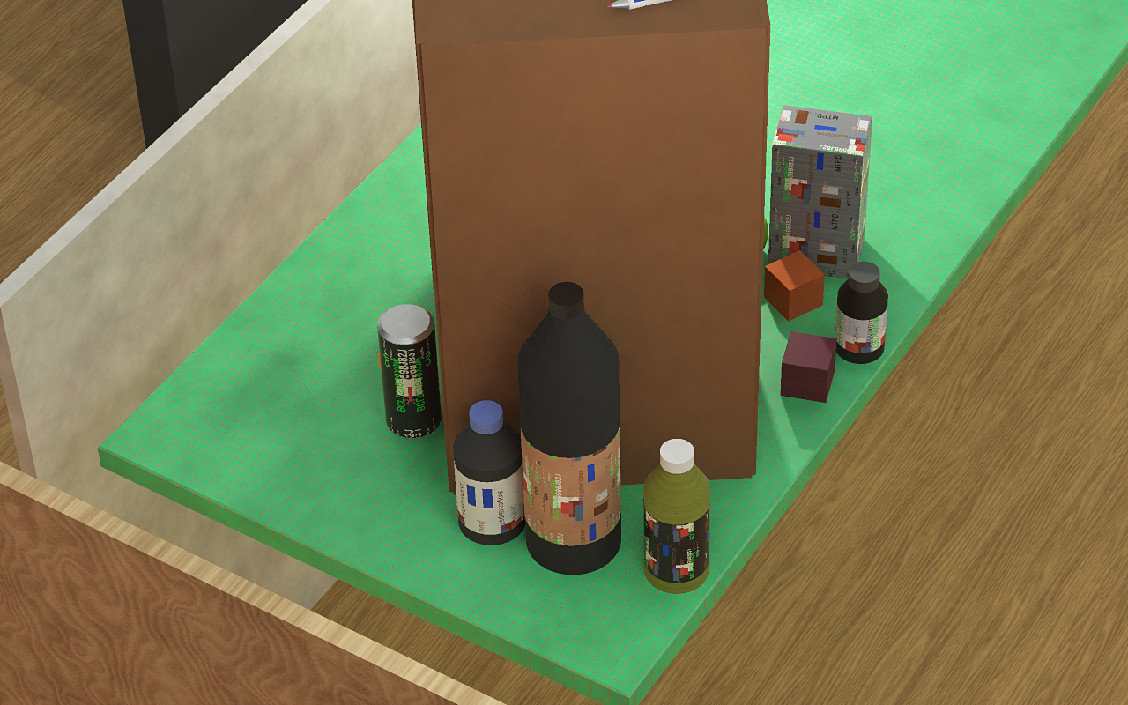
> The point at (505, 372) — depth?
2.67 m, roughly.
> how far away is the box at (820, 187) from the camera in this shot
2.90 m or so.
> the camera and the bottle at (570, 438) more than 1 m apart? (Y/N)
Y
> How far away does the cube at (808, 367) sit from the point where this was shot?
Around 2.83 m.
